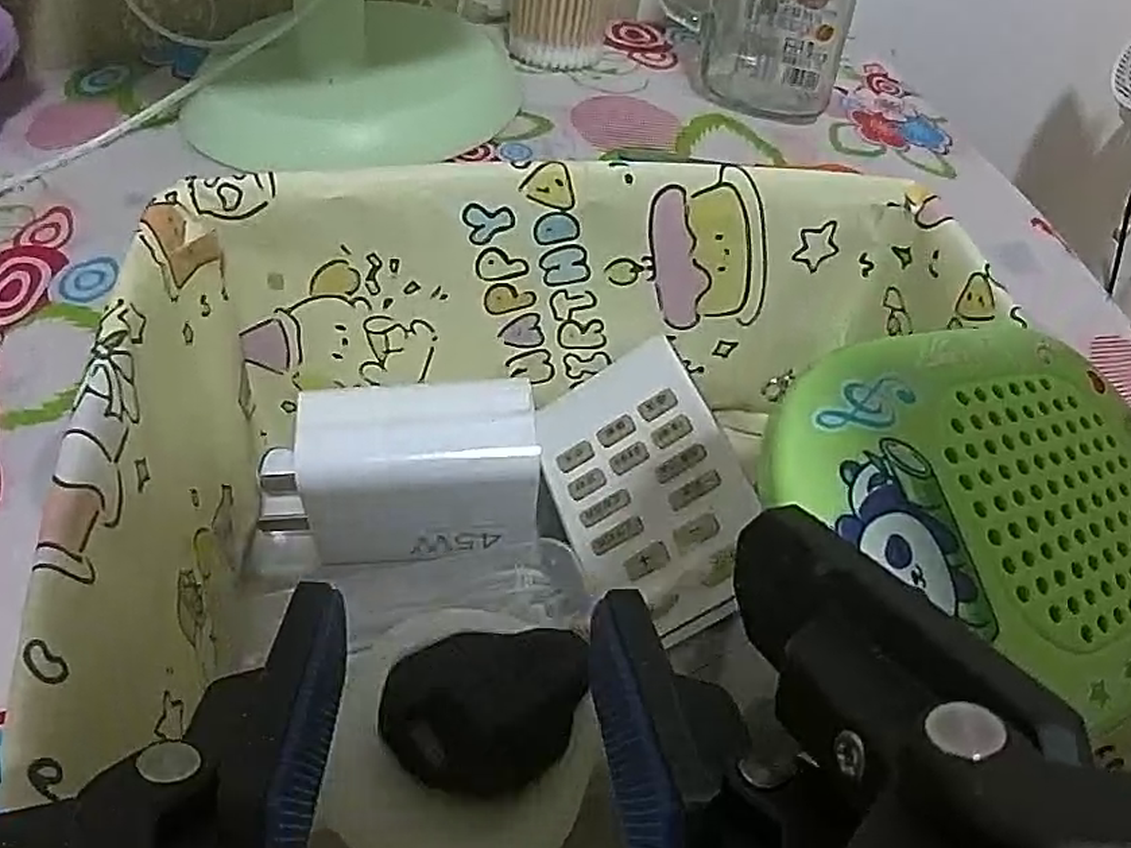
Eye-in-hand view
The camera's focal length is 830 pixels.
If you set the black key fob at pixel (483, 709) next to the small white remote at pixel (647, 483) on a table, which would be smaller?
The black key fob.

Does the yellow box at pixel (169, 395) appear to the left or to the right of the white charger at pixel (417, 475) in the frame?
Left.

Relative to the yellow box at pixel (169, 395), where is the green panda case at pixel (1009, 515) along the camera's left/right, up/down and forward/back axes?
Right by 0.141 m, down by 0.018 m, back by 0.062 m.

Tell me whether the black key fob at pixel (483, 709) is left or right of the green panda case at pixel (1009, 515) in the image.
Left.

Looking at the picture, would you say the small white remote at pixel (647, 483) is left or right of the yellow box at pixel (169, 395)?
Right.

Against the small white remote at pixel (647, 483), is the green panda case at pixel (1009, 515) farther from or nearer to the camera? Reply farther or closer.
Closer.

